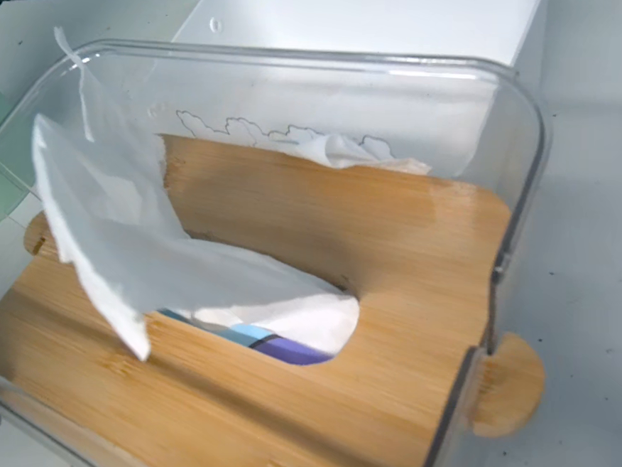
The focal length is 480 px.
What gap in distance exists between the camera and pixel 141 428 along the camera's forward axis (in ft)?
0.44

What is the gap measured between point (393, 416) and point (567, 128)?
19.1 centimetres

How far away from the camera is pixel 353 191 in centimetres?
15.6

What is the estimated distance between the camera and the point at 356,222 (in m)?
0.15

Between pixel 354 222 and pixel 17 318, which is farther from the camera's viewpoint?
pixel 17 318

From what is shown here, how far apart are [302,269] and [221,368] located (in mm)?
37

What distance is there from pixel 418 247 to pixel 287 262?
1.60 inches

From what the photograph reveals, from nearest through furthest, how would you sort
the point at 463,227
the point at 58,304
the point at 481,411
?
the point at 481,411 → the point at 463,227 → the point at 58,304

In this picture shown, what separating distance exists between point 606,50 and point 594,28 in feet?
0.06

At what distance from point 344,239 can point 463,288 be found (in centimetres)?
3.9

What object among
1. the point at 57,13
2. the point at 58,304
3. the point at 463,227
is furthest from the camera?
the point at 57,13

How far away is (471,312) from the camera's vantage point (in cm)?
12.3

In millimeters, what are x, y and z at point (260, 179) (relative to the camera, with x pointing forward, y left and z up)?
(173, 17, 16)

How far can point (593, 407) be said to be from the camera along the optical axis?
168 mm

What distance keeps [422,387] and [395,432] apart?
0.01 metres

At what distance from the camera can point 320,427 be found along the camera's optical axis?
4.64 inches

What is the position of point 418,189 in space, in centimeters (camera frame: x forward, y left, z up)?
(14.7, -3.3, 1.1)

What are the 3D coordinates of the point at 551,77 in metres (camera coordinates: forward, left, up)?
(0.267, -0.128, 0.075)

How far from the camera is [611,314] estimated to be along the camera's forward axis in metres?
0.19

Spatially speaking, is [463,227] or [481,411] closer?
[481,411]

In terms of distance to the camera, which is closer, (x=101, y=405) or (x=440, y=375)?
(x=440, y=375)

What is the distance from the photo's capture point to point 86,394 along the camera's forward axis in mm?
147

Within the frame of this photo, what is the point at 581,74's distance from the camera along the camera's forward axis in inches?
10.31
